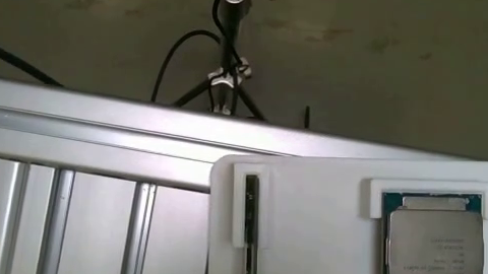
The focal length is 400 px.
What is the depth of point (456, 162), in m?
0.190
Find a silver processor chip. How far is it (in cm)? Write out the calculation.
Location: (436, 247)
Edges: (386, 258), (483, 258)
Size in the image = 483 − 386 = 97 px
True size ≈ 4.2 cm
Distance = focal length × true size / size in the image = 400 × 4.2 / 97 = 17.3 cm
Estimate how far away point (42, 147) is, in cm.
19.1
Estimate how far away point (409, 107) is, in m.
1.079
